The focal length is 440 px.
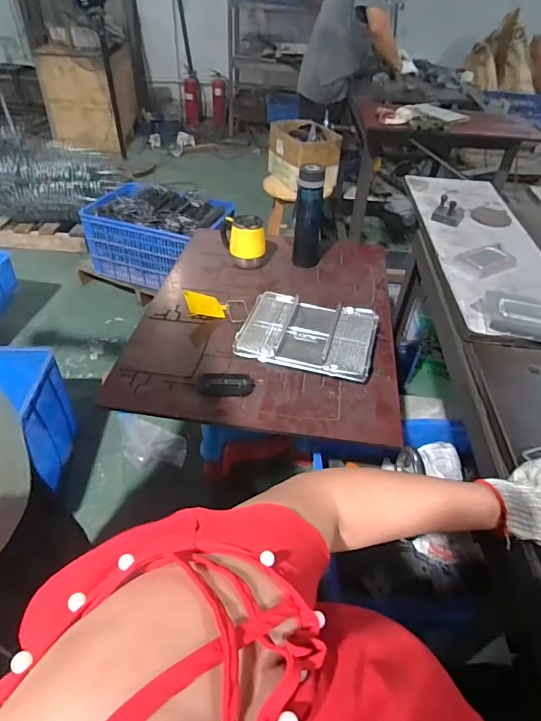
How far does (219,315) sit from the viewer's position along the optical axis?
1.161m

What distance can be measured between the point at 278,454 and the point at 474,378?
0.912 meters

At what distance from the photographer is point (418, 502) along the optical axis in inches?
16.82

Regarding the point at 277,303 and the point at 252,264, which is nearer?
the point at 277,303

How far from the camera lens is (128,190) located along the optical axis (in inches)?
83.40

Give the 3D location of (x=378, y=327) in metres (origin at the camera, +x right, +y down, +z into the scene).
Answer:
(0.269, -0.081, 1.106)

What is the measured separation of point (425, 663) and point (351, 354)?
2.456 ft

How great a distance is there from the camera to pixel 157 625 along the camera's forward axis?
0.589ft

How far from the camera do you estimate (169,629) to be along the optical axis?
0.177 meters

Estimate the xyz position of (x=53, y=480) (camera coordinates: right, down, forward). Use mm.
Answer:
(-661, 365, 1356)

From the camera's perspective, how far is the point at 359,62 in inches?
90.28

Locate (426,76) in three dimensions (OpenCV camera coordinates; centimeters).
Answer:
(83.8, -152.8, 238.9)

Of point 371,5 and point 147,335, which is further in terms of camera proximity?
point 371,5

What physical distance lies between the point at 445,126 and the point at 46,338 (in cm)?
177.0

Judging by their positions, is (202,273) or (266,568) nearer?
(266,568)

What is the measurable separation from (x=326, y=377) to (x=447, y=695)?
0.730 meters

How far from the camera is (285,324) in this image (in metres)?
1.092

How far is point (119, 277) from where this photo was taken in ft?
6.956

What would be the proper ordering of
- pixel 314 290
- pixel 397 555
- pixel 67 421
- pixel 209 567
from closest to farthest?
pixel 209 567, pixel 397 555, pixel 314 290, pixel 67 421

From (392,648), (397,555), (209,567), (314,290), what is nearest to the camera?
(209,567)

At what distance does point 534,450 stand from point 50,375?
1.299m

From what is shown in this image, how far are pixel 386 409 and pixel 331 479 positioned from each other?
1.842ft

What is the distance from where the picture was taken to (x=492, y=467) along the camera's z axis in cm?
59.6
